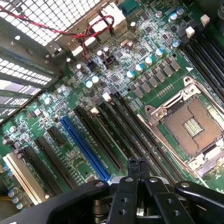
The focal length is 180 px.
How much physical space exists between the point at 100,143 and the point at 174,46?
0.139 metres

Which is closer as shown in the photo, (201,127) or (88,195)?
(88,195)

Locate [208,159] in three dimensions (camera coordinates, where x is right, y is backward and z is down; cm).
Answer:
(10.7, -19.5, 5.2)

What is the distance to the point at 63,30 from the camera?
189mm

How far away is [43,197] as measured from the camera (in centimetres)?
22.3

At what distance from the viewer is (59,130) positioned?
0.231 meters

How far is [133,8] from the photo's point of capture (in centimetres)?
21.4

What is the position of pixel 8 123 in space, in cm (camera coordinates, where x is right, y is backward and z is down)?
(-13.3, -24.2, 1.5)

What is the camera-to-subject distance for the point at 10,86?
0.600 feet

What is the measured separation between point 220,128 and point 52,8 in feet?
0.677

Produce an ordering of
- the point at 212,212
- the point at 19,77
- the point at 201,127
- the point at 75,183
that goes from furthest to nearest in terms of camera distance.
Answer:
the point at 75,183, the point at 201,127, the point at 19,77, the point at 212,212

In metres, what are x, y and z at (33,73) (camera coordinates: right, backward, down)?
(-0.076, -0.182, -0.038)

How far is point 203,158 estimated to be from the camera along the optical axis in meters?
0.199

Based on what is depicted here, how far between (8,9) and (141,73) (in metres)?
0.138

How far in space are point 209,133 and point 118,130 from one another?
104 millimetres

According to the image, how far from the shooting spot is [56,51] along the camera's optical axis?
0.668 feet

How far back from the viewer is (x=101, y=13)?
195 mm

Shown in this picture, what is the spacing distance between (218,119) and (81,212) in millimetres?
180

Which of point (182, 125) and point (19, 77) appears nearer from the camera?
point (19, 77)

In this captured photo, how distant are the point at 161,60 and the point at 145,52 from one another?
0.072 feet

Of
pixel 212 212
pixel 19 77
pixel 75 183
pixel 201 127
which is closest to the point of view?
pixel 212 212

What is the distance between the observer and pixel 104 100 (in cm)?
21.7

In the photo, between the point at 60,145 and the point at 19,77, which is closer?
the point at 19,77
